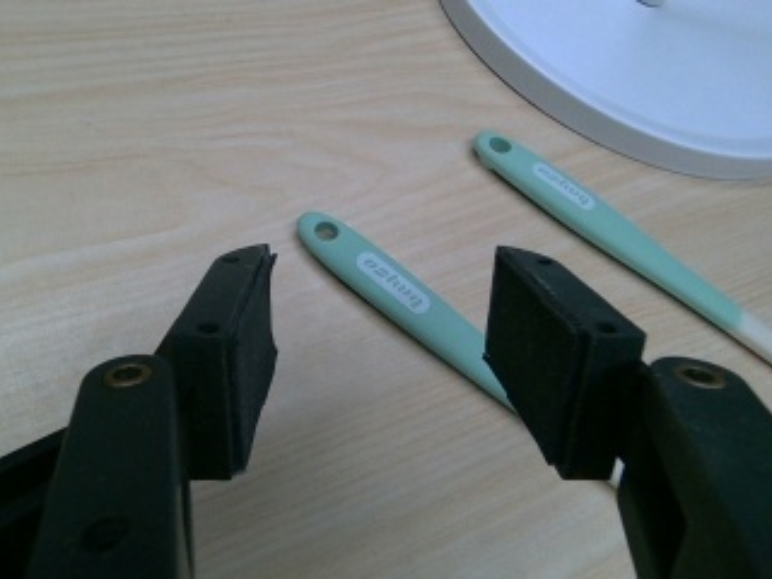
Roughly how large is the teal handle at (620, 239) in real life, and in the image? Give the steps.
True size ≈ 10.6 cm
Opposite edges: (478, 136), (737, 324)
Apparent size = √((737 - 478)² + (324 - 136)²) = 320 px
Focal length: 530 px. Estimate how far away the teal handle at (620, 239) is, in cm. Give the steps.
Distance from the camera = focal length · true size / apparent size = 530 · 10.6 / 320 = 17.6 cm
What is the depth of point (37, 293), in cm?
13.4
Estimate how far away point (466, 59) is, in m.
0.216
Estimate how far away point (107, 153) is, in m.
0.158
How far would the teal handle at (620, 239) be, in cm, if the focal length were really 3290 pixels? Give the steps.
Distance from the camera = focal length · true size / apparent size = 3290 · 10.6 / 320 = 109.0 cm
